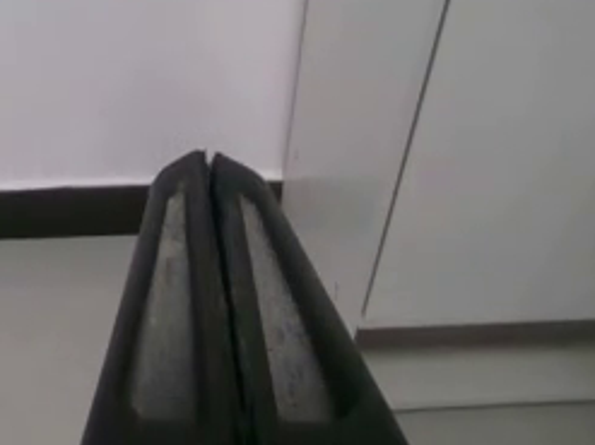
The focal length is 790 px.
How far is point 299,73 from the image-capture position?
2.163 feet

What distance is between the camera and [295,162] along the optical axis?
694 millimetres

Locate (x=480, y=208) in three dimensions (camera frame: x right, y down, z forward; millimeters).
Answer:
(109, -9, 516)

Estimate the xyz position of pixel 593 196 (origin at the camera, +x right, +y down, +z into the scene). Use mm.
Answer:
(180, -17, 533)

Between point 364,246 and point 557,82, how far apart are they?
5.91 inches

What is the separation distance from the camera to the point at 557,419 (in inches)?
27.91

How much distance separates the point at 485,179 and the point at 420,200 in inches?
1.58

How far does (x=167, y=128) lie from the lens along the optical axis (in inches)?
26.93

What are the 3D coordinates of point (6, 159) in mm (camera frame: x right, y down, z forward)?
(-260, -56, 665)

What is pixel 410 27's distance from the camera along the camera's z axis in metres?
0.443

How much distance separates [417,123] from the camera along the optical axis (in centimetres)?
45.6

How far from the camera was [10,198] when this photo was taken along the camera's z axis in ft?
2.238

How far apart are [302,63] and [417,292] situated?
0.712 ft

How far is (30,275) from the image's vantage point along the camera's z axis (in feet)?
2.278

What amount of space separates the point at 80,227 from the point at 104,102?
13.2 centimetres

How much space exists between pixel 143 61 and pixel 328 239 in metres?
0.210

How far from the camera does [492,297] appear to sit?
58.3 centimetres

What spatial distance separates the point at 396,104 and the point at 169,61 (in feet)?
0.810
